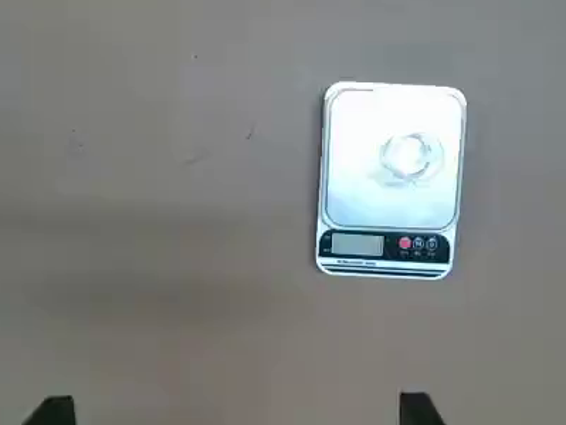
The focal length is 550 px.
Is the scale at 392,137 less than 12 inches away from the gripper tips or not?
[1] Yes [2] No
[2]
